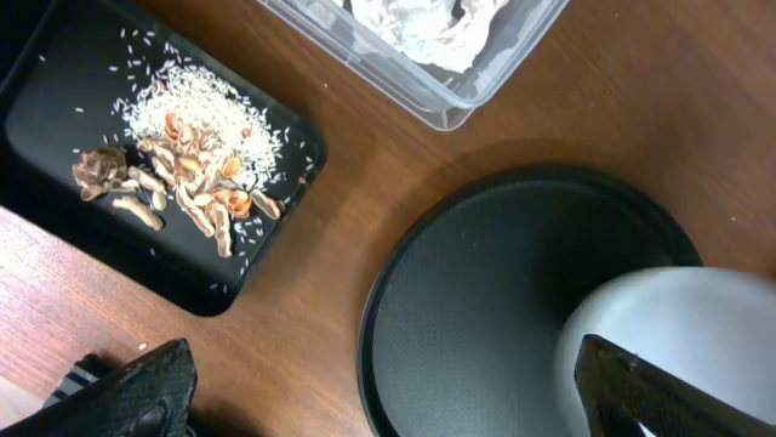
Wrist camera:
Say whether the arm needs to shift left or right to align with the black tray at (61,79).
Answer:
left
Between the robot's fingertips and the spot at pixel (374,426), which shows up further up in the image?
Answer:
the robot's fingertips
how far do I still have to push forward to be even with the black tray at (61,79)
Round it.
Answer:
27 cm
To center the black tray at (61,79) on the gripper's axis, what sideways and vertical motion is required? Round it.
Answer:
left by 28 cm, up by 3 cm
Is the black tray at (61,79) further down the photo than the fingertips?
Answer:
no
